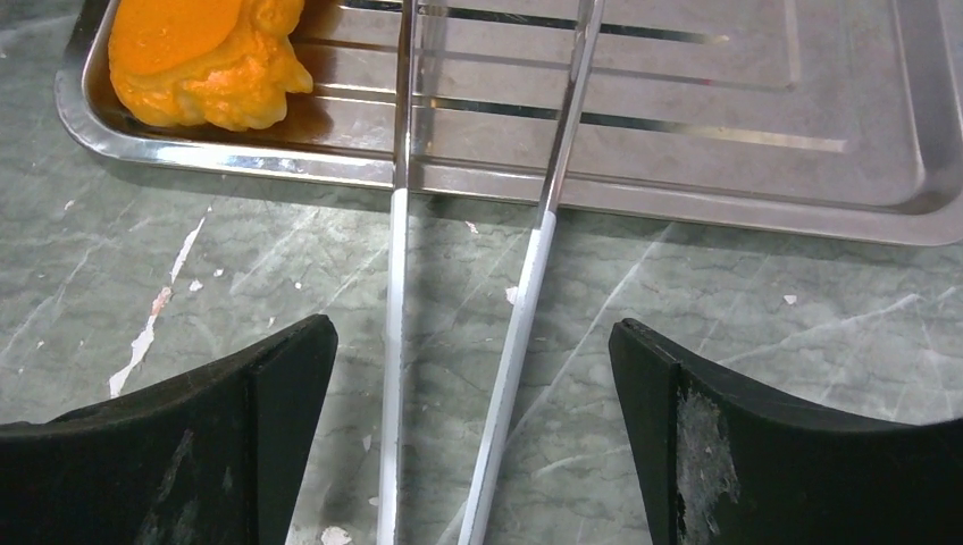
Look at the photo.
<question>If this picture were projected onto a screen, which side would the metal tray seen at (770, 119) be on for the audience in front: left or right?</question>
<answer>right</answer>
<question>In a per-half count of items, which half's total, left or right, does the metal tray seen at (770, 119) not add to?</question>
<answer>left</answer>
